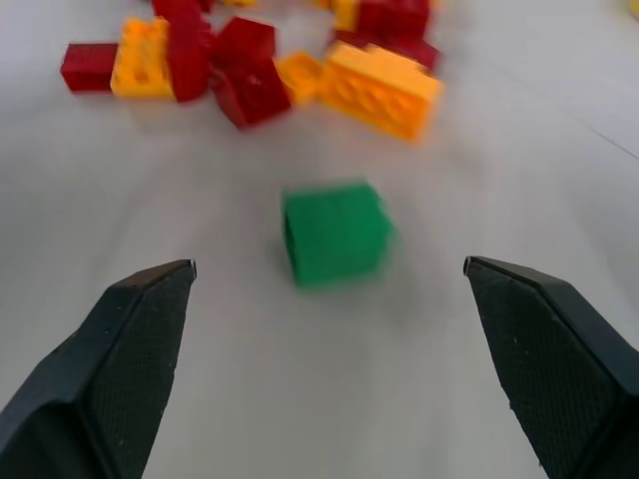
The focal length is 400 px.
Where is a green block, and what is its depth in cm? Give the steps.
Pixel: (335, 231)
Opposite edges: (333, 187), (344, 279)
Size in the image = √((344 − 333)² + (279 − 187)²) = 93 px
Physical size ≈ 3.9 cm
Distance from the camera = focal length × physical size / size in the image = 400 × 3.9 / 93 = 16.8 cm
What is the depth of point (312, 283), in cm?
16.6
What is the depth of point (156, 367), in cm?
7.5
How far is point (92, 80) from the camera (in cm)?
21.9
